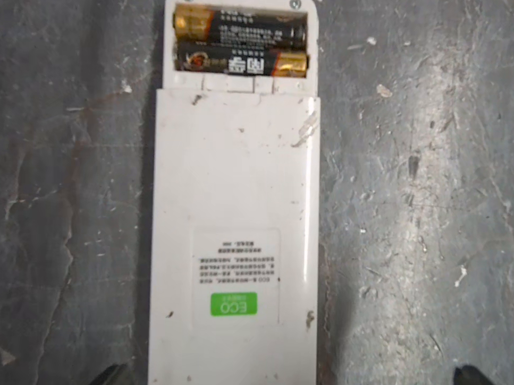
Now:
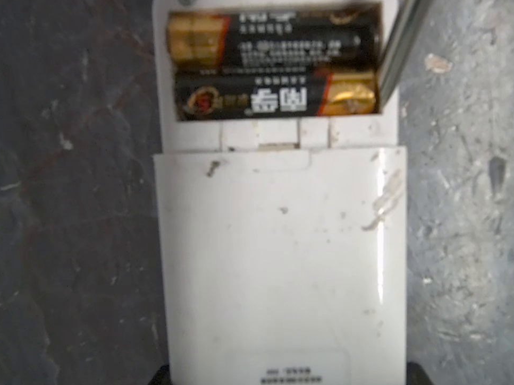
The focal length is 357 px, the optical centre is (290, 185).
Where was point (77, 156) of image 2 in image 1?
[133, 98]
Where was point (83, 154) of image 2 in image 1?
[137, 98]
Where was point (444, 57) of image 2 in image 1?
[388, 88]
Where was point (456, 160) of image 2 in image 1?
[389, 153]
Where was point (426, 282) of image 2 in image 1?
[362, 232]
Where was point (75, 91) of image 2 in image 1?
[143, 53]
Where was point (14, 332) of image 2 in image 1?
[42, 223]
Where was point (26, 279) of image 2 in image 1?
[66, 181]
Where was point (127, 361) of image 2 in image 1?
[132, 260]
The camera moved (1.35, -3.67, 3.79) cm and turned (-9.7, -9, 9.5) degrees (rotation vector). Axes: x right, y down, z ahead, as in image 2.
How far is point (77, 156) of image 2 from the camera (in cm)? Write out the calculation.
Match in image 1: (133, 98)
Lens distortion: small, but non-square pixels can throw off triangulation
Estimated depth ≈ 9.4 cm
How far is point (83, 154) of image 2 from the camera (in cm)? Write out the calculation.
Match in image 1: (137, 98)
Lens distortion: small, but non-square pixels can throw off triangulation
Estimated depth ≈ 9.4 cm
